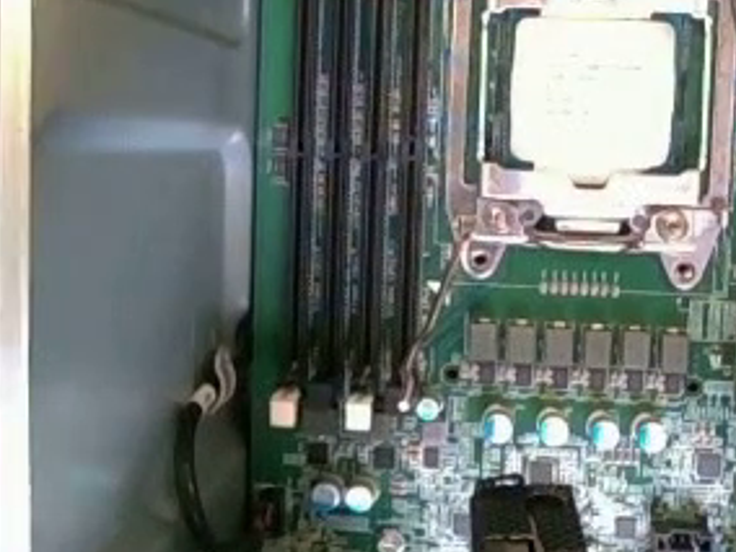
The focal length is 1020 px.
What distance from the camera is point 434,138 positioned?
0.277m

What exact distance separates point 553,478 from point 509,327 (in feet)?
0.148

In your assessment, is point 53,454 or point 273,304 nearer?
point 53,454

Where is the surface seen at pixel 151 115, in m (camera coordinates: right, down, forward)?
(-0.044, -0.033, 0.211)

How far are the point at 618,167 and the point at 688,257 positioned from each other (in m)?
0.032

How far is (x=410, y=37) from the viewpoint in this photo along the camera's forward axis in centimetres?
27.1

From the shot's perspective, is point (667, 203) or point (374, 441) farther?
point (374, 441)

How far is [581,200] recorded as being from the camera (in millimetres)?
266

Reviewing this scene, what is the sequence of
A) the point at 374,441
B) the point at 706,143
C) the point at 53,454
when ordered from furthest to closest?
the point at 374,441
the point at 706,143
the point at 53,454

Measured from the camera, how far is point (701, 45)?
0.261 m

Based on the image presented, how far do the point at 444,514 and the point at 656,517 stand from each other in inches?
2.33

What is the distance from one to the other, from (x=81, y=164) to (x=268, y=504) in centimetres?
14.2

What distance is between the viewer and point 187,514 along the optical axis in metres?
0.240

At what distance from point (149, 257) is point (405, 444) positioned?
0.104 m

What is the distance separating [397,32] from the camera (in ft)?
0.897

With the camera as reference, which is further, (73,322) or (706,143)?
(706,143)

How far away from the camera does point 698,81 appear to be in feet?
0.861

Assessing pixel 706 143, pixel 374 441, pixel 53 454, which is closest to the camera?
pixel 53 454

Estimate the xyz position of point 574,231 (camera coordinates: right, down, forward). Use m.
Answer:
(0.055, -0.012, 0.270)

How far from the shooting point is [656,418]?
275 millimetres

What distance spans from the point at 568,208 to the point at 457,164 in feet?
0.106

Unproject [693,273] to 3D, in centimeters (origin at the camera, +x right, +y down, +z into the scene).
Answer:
(8.8, -0.1, 27.2)

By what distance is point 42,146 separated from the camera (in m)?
0.164
